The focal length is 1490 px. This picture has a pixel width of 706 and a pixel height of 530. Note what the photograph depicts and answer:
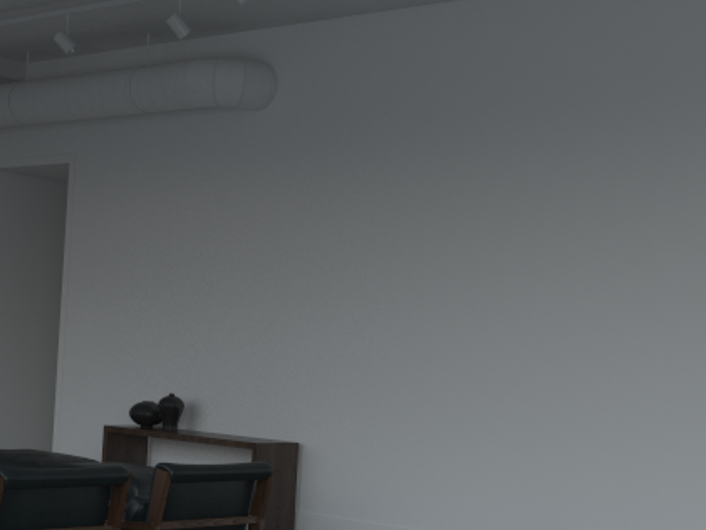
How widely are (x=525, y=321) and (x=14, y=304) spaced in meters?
4.85

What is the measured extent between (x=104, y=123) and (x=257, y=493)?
15.4 ft

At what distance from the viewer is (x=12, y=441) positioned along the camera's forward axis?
1144 cm

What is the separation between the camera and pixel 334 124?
359 inches

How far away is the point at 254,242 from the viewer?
9462mm

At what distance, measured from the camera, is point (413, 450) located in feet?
28.1

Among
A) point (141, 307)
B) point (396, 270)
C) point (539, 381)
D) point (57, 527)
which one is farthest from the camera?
point (141, 307)

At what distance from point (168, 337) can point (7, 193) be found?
2349 millimetres

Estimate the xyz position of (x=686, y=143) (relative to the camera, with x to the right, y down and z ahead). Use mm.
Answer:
(1662, -608, 7665)

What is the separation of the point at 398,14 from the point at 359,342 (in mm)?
1957

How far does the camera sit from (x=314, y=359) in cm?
907

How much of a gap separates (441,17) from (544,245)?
4.98ft

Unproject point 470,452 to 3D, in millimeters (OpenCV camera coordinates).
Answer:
(644, 1037, 8325)

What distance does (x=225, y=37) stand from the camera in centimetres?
976

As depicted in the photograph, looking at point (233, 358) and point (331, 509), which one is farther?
point (233, 358)

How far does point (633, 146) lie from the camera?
25.7ft

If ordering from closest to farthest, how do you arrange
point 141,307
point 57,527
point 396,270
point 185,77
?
point 57,527
point 396,270
point 185,77
point 141,307

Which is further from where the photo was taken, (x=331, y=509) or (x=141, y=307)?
(x=141, y=307)

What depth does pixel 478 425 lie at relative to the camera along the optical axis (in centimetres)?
830

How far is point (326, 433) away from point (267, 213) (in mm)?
1459

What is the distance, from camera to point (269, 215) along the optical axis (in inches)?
370

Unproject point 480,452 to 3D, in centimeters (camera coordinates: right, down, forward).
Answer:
(69, 103, 828)

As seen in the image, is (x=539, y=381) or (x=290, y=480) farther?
(x=290, y=480)
